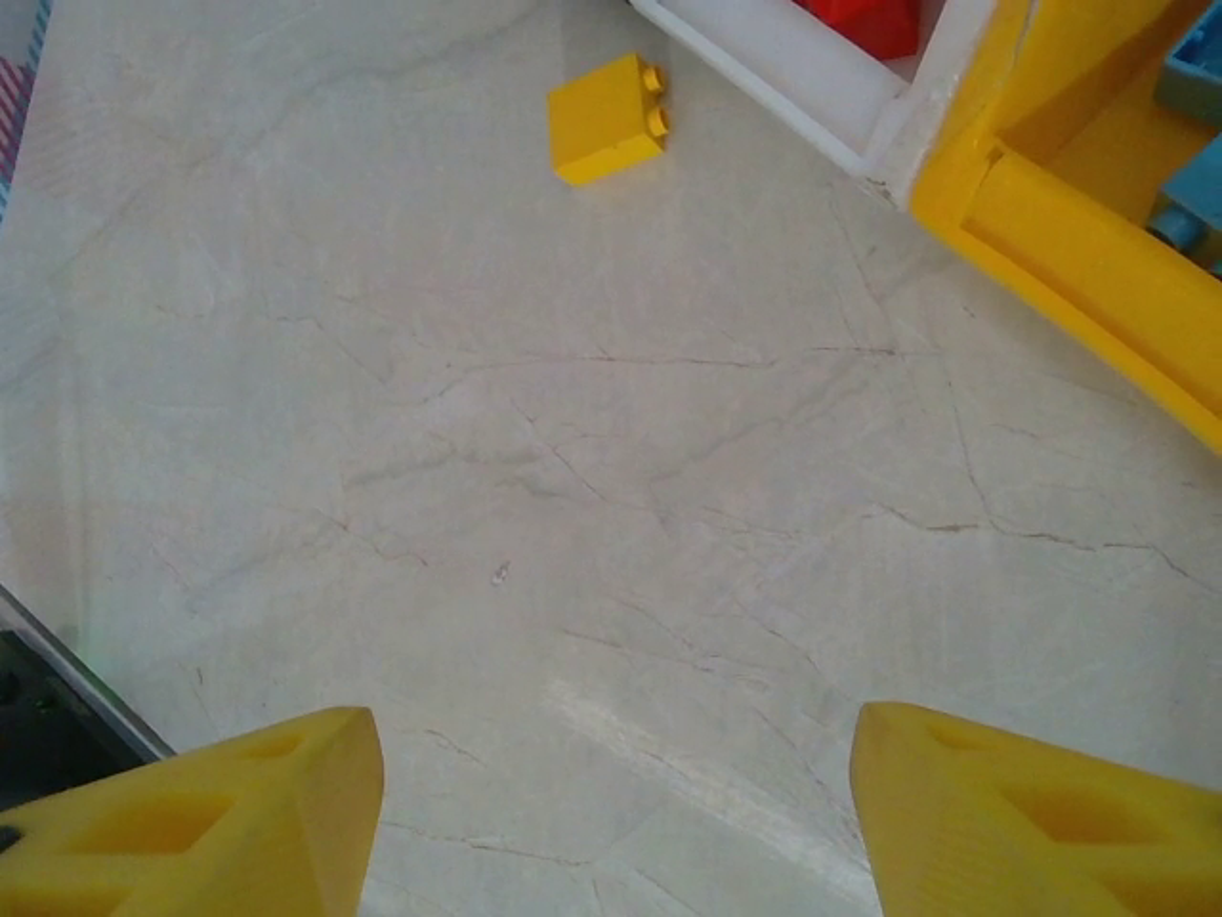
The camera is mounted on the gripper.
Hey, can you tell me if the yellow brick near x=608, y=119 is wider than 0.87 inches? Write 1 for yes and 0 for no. 1
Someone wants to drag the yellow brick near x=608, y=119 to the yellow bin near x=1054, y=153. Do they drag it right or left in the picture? right
